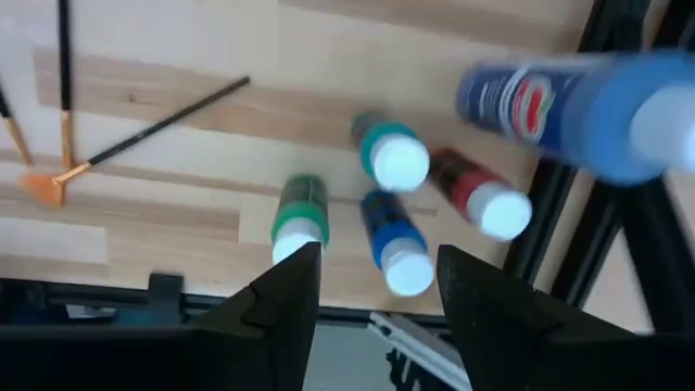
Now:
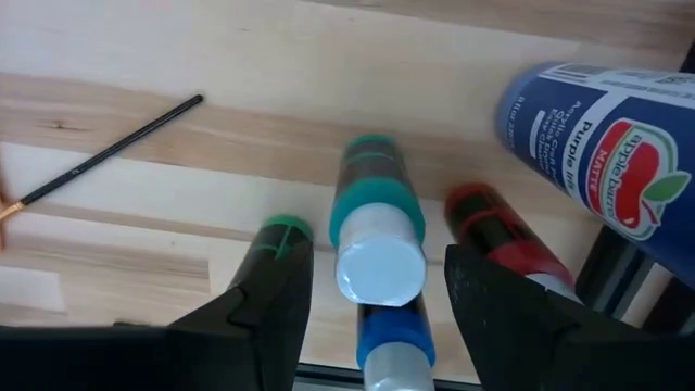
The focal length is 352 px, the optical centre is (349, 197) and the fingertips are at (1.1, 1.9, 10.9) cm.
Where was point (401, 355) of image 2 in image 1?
[406, 244]
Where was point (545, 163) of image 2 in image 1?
[489, 117]
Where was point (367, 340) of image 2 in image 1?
[379, 241]
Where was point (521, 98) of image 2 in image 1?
[473, 81]
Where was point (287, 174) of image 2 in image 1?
[310, 140]
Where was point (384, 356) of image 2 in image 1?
[394, 245]
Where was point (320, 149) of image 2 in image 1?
[336, 120]
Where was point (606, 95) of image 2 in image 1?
[518, 70]
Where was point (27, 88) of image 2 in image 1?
[109, 69]
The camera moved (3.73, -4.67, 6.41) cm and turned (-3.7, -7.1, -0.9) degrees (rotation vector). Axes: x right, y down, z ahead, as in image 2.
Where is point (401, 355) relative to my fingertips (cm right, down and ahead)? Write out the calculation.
Same point in image 1: (406, 244)
Lens distortion: small
With the camera's turn undone = (406, 244) rotated by (3.7, 7.1, 0.9) degrees = (451, 223)
Disparity in y = 223 - 355 = -132 px
Pixels from centre = 223 - 197 = 26 px
Depth = (focal length × move down - pixels from centre × move ahead) / disparity = (352 × (-4.67) - 26 × 6.41) / (-132) = (-1643.84 - 166.66) / (-132) = -1810.5 / (-132) = 13.7 cm
Right of the camera = (x - centre x) × depth / focal length = (401 - 349) × 13.7 / 352 = 2.0 cm
Down from the camera = (y - centre y) × depth / focal length = (355 - 197) × 13.7 / 352 = 6.1 cm
Offset = (right, down, depth) - fingertips = (2.0, 6.1, 13.7) - (1.1, 1.9, 10.9) = (0.9, 4.2, 2.8) cm
Would closing now pinch that exact spot? no
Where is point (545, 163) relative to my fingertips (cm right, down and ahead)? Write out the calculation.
Same point in image 1: (489, 117)
Lens distortion: small
With the camera's turn undone = (489, 117) rotated by (3.7, 7.1, 0.9) degrees = (547, 90)
Disparity in y = 90 - 163 = -73 px
Pixels from centre = 90 - 197 = -107 px
Depth = (focal length × move down - pixels from centre × move ahead) / disparity = (352 × (-4.67) - (-107) × 6.41) / (-73) = (-1643.84 - (-685.87)) / (-73) = -957.97 / (-73) = 13.1 cm
Right of the camera = (x - centre x) × depth / focal length = (545 - 349) × 13.1 / 352 = 7.3 cm
Down from the camera = (y - centre y) × depth / focal length = (163 - 197) × 13.1 / 352 = -1.3 cm
Offset = (right, down, depth) - fingertips = (7.3, -1.3, 13.1) - (1.1, 1.9, 10.9) = (6.2, -3.2, 2.2) cm
Would closing now pinch that exact spot? no
